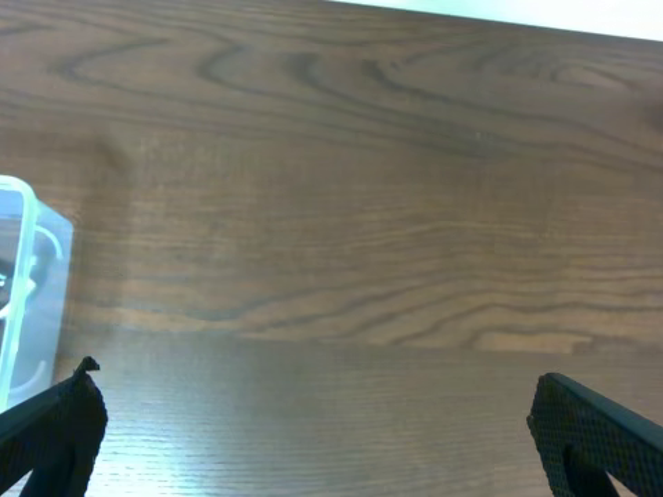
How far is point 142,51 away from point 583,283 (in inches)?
19.50

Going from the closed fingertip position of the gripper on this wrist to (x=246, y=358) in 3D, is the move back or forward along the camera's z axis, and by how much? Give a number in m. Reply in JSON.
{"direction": "forward", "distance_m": 0.307}

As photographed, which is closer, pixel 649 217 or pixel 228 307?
pixel 228 307

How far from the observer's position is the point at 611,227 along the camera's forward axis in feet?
1.541

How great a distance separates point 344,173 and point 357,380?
19.7cm

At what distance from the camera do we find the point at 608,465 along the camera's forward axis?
0.241 feet

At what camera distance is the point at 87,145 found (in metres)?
0.412

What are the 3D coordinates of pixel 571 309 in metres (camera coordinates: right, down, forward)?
(0.236, 0.061, 0.449)

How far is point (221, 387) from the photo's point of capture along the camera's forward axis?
39.5cm

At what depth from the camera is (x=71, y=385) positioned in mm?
83

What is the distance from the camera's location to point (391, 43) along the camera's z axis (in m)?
0.470

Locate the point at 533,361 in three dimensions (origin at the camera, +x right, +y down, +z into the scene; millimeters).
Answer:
(194, 108, 436)

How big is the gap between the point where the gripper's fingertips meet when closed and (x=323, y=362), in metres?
0.323

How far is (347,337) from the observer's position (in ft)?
1.366

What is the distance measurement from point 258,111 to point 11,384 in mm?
307

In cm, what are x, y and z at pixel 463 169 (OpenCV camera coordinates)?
(13.3, -8.0, 45.8)

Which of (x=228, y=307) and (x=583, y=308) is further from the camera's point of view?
(x=583, y=308)

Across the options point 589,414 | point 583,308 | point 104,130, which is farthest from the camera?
point 583,308

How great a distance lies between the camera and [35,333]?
37.6 centimetres

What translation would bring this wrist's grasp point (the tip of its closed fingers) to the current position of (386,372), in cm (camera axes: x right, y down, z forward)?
(5.4, 8.0, 32.1)

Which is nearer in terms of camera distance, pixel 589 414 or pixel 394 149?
pixel 589 414

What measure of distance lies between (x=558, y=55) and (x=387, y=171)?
23.9cm

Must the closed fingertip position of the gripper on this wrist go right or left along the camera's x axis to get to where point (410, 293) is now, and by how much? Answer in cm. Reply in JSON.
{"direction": "right", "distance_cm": 7.9}

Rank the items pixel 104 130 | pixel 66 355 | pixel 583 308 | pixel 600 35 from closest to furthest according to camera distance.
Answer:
pixel 66 355 < pixel 104 130 < pixel 583 308 < pixel 600 35

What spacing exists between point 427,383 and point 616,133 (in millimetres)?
336

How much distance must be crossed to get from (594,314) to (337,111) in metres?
0.325

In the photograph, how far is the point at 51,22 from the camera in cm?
42.6
